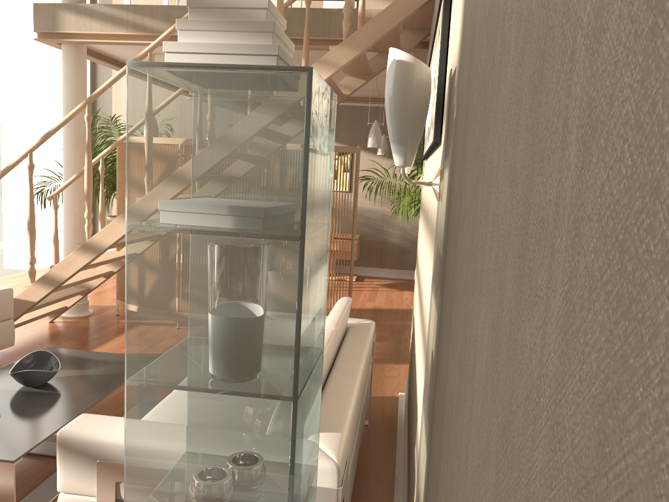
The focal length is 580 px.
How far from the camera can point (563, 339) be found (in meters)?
0.29

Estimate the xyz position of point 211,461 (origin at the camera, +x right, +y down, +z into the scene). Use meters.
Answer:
(-0.25, 0.43, 1.18)

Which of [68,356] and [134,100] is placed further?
[68,356]

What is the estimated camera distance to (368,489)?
263 centimetres

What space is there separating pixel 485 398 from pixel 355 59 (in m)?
3.64

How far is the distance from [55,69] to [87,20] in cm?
321

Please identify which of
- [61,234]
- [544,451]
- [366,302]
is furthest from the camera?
[61,234]

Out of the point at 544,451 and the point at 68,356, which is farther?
the point at 68,356

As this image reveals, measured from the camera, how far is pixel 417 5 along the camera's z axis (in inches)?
136

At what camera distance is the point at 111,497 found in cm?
178

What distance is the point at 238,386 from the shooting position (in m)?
1.15

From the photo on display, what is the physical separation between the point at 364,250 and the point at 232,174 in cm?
719

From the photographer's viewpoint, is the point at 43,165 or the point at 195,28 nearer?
the point at 195,28

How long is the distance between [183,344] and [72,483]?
0.98 metres

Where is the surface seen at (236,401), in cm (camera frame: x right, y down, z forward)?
(-20, 30, 116)

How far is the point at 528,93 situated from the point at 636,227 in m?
0.24

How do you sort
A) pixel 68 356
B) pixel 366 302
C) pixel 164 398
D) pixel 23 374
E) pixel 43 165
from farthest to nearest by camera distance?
pixel 43 165 > pixel 366 302 > pixel 68 356 > pixel 23 374 > pixel 164 398

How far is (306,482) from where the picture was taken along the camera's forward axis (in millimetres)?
1335

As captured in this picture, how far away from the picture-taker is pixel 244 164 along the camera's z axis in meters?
1.10

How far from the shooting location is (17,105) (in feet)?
22.6

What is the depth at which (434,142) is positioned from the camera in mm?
1583

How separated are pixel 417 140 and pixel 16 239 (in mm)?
6965

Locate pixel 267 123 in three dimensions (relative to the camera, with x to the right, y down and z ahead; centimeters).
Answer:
(-12, -24, 108)
